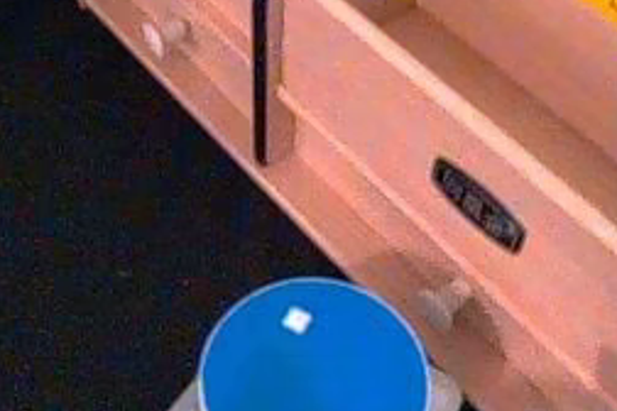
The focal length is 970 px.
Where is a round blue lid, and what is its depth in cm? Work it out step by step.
Location: (314, 365)
Edge pixels: (201, 384), (427, 384)
Apparent size = 427 − 201 = 226 px
Physical size ≈ 5.2 cm
Distance = focal length × physical size ÷ apparent size = 970 × 5.2 ÷ 226 = 22.3 cm
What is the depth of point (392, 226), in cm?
29.2
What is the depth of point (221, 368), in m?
0.224
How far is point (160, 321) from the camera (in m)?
0.293
